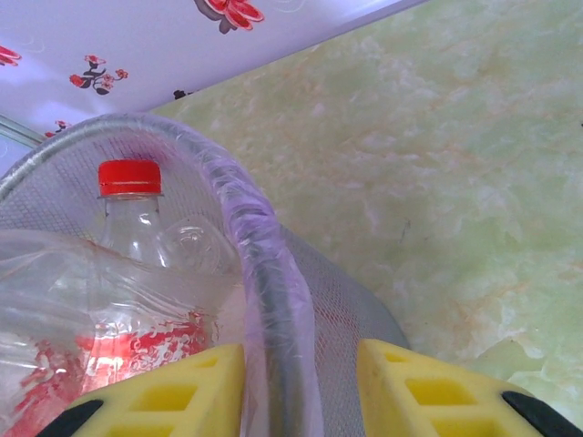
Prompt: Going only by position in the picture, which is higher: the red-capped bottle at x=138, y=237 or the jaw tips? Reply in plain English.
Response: The red-capped bottle at x=138, y=237 is higher in the picture.

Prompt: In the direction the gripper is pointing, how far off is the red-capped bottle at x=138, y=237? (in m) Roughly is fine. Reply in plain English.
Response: The along-axis distance from the fingertips to the red-capped bottle at x=138, y=237 works out to 0.10 metres.

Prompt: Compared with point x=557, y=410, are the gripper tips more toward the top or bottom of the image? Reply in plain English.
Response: The gripper tips are nearer the top of the image than point x=557, y=410.

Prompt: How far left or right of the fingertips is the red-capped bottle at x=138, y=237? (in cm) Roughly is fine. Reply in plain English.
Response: The side-to-side move that centers the gripper on the red-capped bottle at x=138, y=237 is 9 centimetres left.

